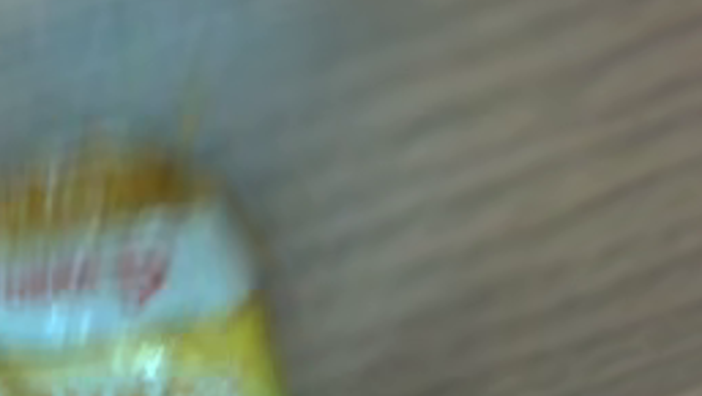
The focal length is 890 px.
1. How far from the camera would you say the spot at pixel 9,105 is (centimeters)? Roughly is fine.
17
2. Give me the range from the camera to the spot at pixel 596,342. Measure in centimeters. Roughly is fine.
20
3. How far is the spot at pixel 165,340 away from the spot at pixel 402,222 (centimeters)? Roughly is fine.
7
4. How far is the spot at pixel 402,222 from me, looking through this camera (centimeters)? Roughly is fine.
19
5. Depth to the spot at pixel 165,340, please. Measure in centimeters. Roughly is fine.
14
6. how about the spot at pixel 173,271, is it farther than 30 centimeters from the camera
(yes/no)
no
